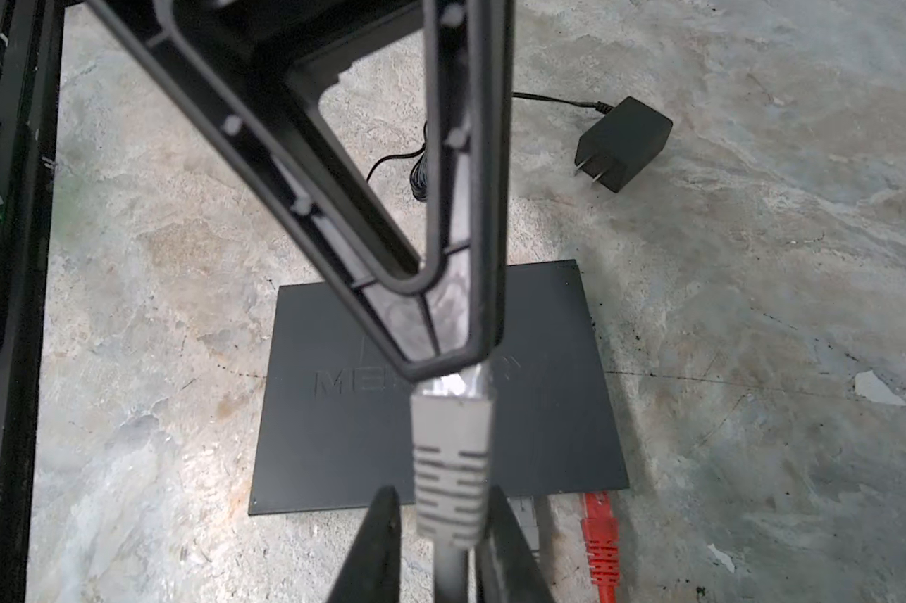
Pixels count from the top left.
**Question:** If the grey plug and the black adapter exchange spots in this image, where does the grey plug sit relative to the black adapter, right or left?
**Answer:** right

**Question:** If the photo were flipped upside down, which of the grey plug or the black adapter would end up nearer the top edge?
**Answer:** the grey plug

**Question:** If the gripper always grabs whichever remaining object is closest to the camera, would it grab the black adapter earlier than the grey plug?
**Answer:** no

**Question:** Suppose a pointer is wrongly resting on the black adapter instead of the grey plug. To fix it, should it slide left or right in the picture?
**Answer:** left

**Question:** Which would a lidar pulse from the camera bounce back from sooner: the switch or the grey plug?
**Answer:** the grey plug

